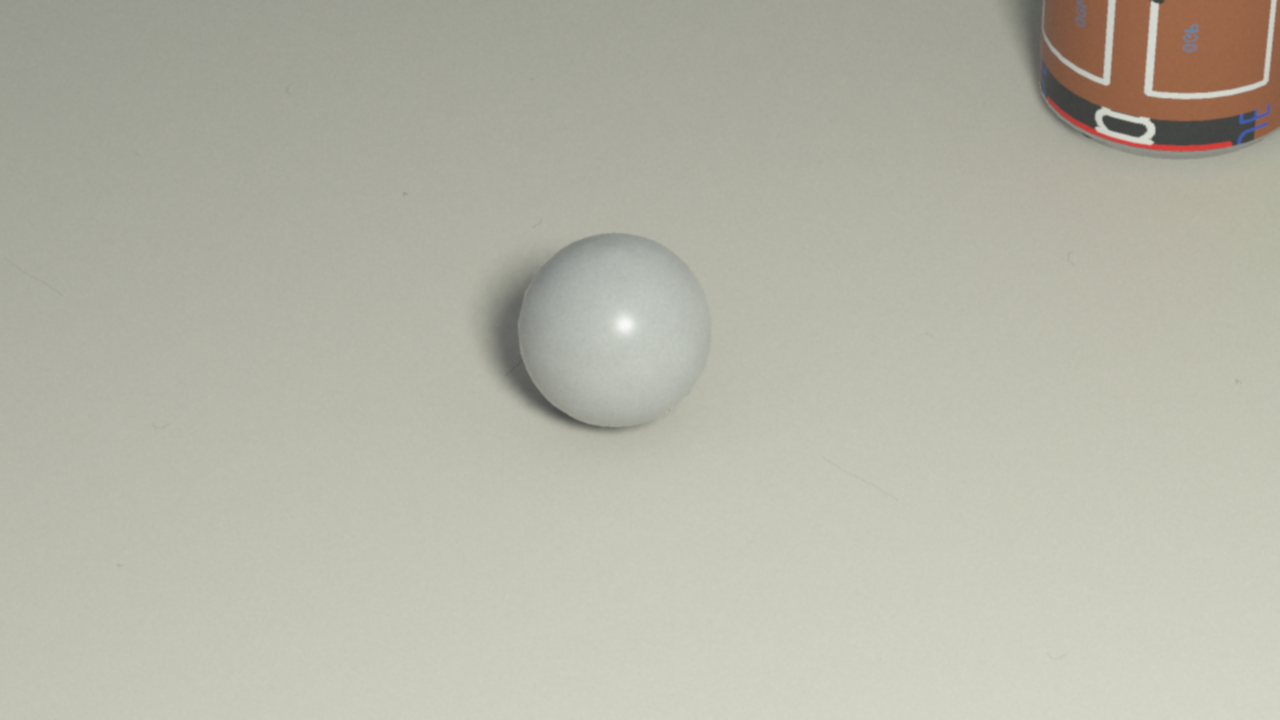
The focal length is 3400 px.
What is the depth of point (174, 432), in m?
0.76
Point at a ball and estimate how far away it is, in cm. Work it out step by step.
Pixel: (615, 329)
Edge pixels: (518, 330), (711, 330)
Apparent span = 711 - 518 = 193 px
True span ≈ 4.2 cm
Depth = focal length * true span / apparent span = 3400 * 4.2 / 193 = 74.0 cm
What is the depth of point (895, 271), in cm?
80.2
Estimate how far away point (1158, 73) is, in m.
0.82
